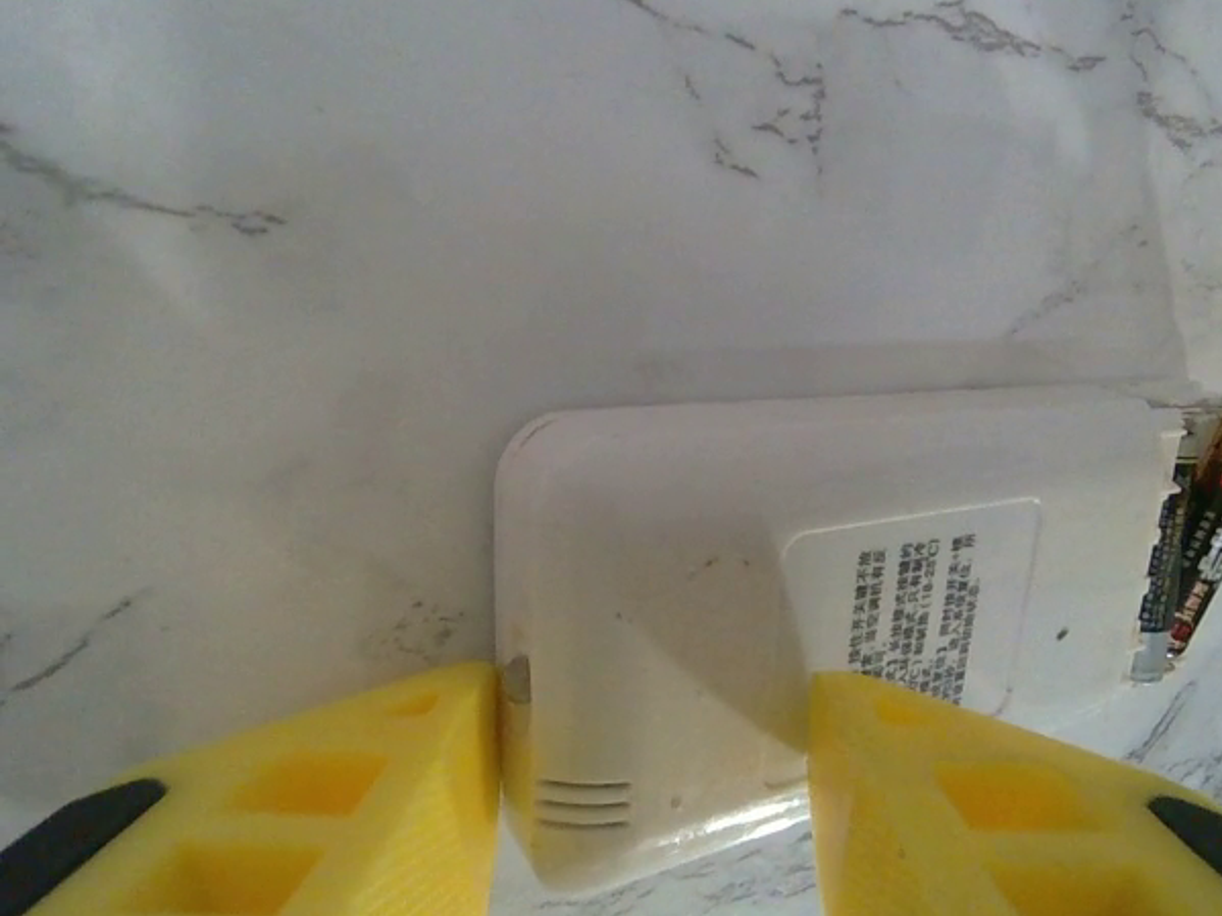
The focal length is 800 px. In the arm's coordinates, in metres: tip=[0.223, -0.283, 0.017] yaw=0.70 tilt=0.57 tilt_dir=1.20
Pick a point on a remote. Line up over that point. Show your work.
Remote: pixel (653, 564)
Spot straight below the gripper: (658, 708)
Offset right in the image ≈ -0.006 m
Offset up in the image ≈ 0.022 m
Image right, in the arm's axes = (cos(yaw), sin(yaw)) = (cos(0.70), sin(0.70)) = (0.765, 0.644)
Image up, in the arm's axes = (-sin(yaw), cos(yaw)) = (-0.644, 0.765)
Move = offset right * image right + offset up * image up = -0.006 * (0.765, 0.644) + 0.022 * (-0.644, 0.765) = (-0.019, 0.013) m
Goal = tip + move = (0.223, -0.283) + (-0.019, 0.013) = (0.204, -0.270) m
Length of the move = sqrt((-0.019)^2 + 0.013^2) = 0.023 m
Lined up to begin with (within 0.02 m)? 0.023 >= 0.02, so no
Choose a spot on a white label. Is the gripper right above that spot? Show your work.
White label: pixel (919, 623)
Spot straight below the gripper: (658, 708)
Offset right in the image ≈ 0.029 m
Offset up in the image ≈ 0.010 m
Image right, in the arm's axes = (cos(yaw), sin(yaw)) = (cos(0.70), sin(0.70)) = (0.765, 0.644)
Image up, in the arm's axes = (-sin(yaw), cos(yaw)) = (-0.644, 0.765)
Move = offset right * image right + offset up * image up = 0.029 * (0.765, 0.644) + 0.010 * (-0.644, 0.765) = (0.016, 0.026) m
Goal = tip + move = (0.223, -0.283) + (0.016, 0.026) = (0.239, -0.257) m
Length of the move = sqrt(0.016^2 + 0.026^2) = 0.031 m
Lined up (within 0.02 m)? 0.031 >= 0.02, so no
